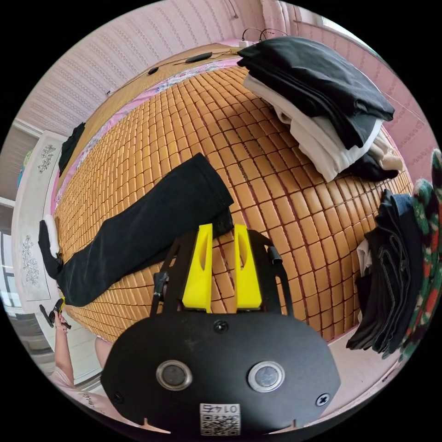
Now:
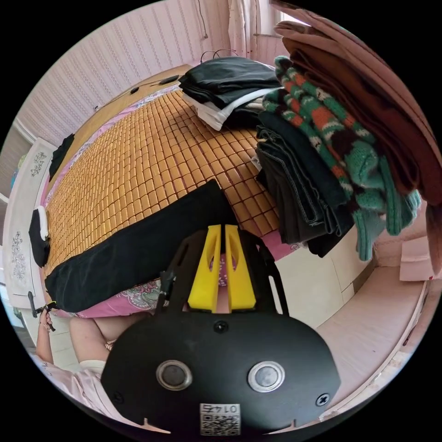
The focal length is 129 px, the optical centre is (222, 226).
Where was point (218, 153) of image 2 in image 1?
[321, 225]
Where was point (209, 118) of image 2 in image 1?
[321, 155]
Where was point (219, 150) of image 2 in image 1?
[322, 220]
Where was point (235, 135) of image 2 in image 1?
[341, 189]
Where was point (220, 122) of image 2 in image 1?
[338, 170]
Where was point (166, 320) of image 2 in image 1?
on the gripper
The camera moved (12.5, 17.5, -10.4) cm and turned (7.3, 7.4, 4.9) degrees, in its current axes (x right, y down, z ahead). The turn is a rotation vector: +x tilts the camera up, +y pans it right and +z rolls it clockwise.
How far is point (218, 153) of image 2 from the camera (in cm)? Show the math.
In image 1: (321, 225)
Lens distortion: too large to triangulate
Depth by eye: about 26.8 cm
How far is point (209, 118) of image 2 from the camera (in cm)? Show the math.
In image 1: (321, 155)
Lens distortion: too large to triangulate
Depth by eye: about 24.0 cm
